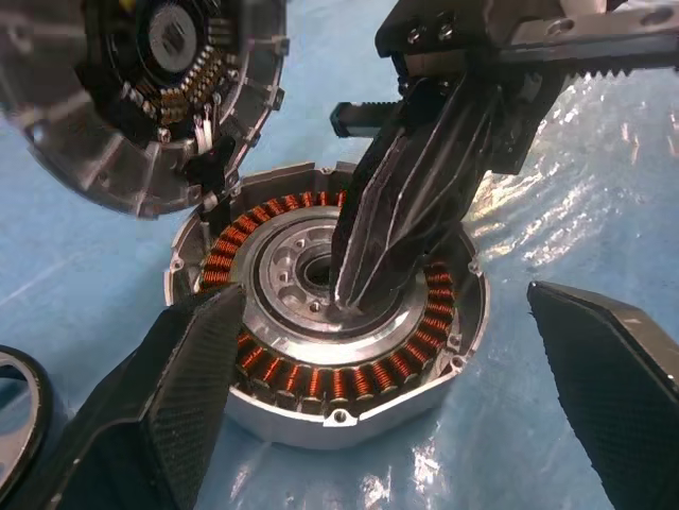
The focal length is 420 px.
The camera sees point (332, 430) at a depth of 0.090 m.
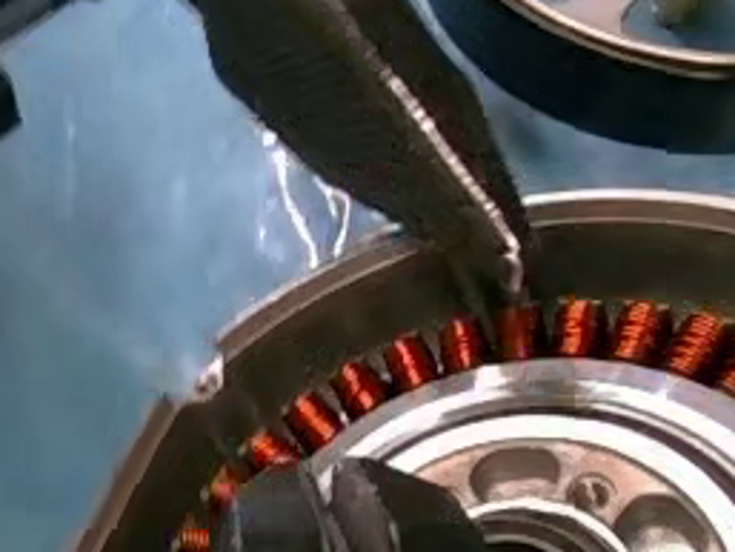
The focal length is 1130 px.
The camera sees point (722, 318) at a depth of 0.125 m.
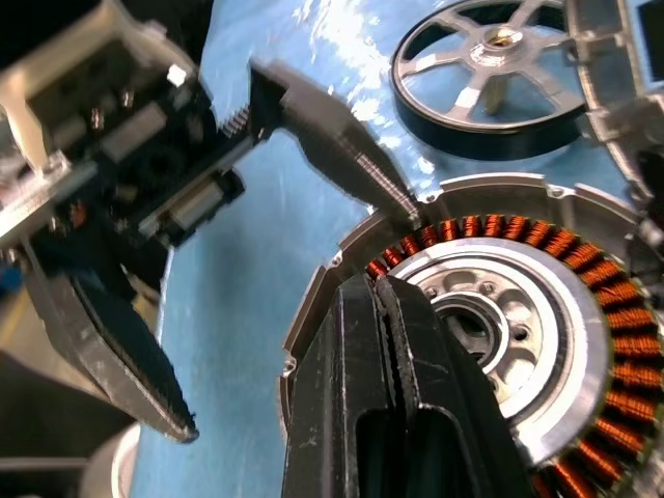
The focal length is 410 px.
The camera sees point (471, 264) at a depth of 0.107 m.
